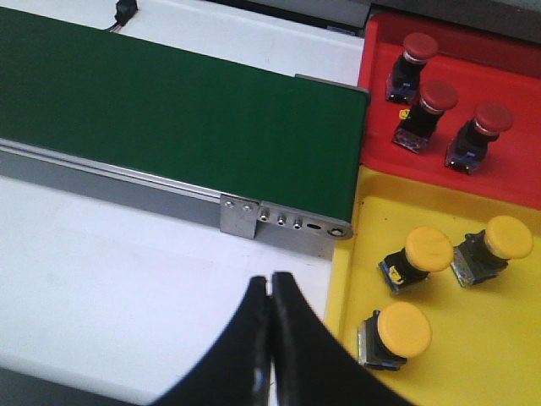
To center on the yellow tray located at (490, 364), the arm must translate right.
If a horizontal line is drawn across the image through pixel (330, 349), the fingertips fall above it.
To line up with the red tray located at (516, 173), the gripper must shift right.
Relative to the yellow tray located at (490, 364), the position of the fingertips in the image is higher.
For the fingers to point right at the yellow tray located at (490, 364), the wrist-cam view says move down.
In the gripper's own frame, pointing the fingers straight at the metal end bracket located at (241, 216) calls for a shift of 0.028 meters to the left and 0.076 meters down.
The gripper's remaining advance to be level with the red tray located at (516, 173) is 0.348 meters.
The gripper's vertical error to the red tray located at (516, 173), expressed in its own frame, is 0.072 meters down.
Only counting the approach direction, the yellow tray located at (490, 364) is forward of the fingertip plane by 0.187 meters.
